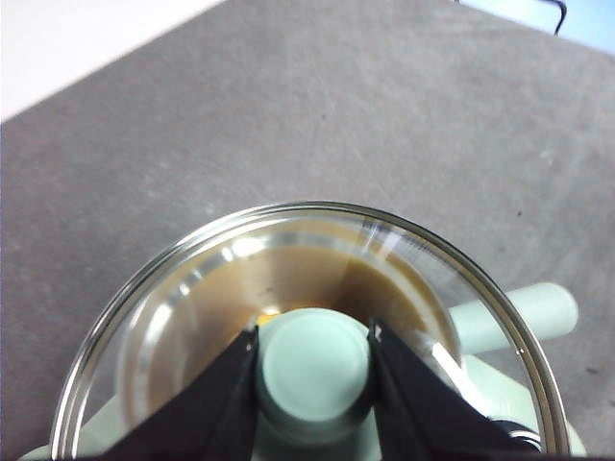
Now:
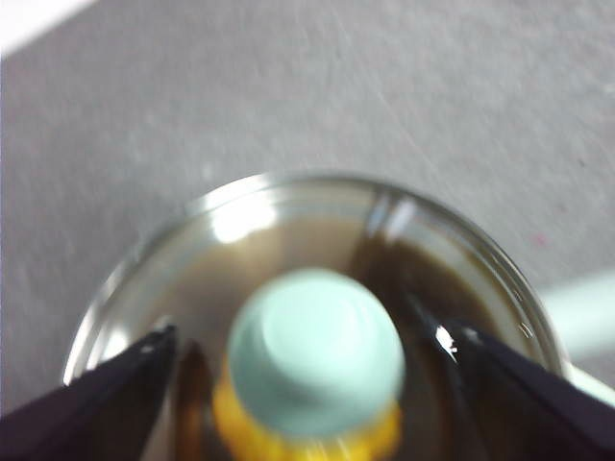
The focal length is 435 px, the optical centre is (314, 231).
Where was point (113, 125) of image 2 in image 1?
[131, 167]
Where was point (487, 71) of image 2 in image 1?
[446, 136]
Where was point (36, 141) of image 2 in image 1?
[63, 178]
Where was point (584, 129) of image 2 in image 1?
[522, 186]
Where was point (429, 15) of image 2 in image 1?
[399, 88]
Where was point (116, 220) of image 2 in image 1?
[132, 246]
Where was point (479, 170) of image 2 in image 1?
[435, 216]
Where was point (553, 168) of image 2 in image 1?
[495, 217]
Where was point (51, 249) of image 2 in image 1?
[75, 268]
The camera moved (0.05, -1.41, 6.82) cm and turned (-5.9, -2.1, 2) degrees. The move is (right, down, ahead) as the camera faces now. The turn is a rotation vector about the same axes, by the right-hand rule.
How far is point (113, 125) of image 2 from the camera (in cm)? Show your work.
Same point in image 1: (131, 167)
Lens distortion: small
With the camera's turn undone = (131, 167) rotated by (5.9, 2.1, -2) degrees = (143, 128)
Parallax in x = 143 - 113 = 30 px
Pixels from centre = 143 - 314 = -171 px
Depth = (focal length · move right - pixels from centre · move ahead) / parallax = (435 · 0.05 - (-171) · 6.82) / 30 = (21.75 - (-1166.22)) / 30 = 1187.97 / 30 = 39.6 cm
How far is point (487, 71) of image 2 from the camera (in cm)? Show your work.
Same point in image 1: (446, 136)
Lens distortion: small
With the camera's turn undone = (446, 136) rotated by (5.9, 2.1, -2) degrees = (463, 81)
Parallax in x = 463 - 487 = -24 px
Pixels from centre = 463 - 314 = 149 px
Depth = (focal length · move right - pixels from centre · move ahead) / parallax = (435 · 0.05 - 149 · 6.82) / (-24) = (21.75 - 1016.18) / (-24) = -994.43 / (-24) = 41.4 cm
